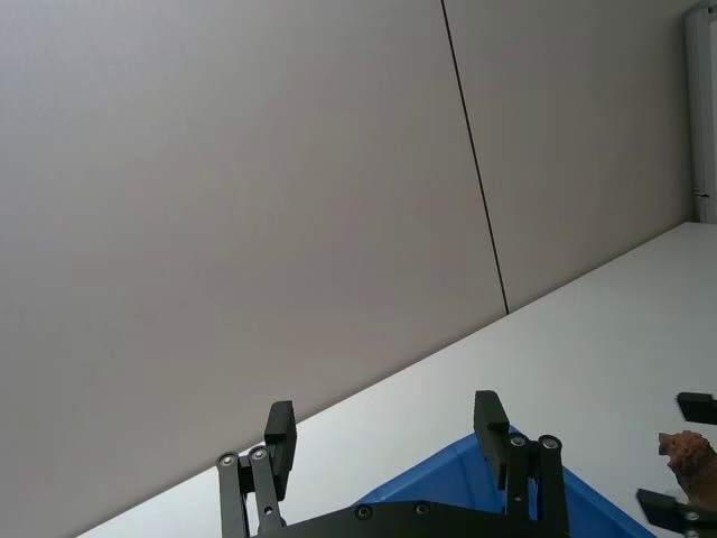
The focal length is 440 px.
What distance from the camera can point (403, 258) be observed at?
0.604 metres

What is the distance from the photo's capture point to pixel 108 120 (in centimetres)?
44.4

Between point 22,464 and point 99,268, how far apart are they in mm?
225

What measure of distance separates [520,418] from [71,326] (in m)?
0.489

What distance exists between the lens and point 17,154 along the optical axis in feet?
1.378

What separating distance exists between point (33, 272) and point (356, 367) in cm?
38.8

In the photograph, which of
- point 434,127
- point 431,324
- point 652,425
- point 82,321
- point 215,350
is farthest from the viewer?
point 431,324

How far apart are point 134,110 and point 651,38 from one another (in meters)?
0.769

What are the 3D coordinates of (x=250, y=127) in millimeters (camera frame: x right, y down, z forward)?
(-125, -153, 498)

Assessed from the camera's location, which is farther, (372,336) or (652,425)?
(372,336)

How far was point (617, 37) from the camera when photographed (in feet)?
2.214

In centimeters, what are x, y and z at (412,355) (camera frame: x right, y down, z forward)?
(7.5, 13.4, 63.7)

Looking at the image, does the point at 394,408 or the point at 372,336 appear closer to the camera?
the point at 394,408

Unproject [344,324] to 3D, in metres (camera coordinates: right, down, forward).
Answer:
(-0.021, 0.082, 0.587)

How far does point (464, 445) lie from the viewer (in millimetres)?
361

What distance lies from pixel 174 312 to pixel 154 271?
51 millimetres

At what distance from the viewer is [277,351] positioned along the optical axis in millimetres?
557

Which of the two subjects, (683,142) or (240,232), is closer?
(240,232)

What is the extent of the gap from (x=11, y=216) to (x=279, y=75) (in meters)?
0.309

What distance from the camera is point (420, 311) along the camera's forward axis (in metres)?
0.630

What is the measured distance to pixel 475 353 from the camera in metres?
0.604

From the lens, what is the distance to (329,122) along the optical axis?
0.533 meters

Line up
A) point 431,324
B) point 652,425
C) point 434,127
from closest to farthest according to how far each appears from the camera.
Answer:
point 652,425, point 434,127, point 431,324
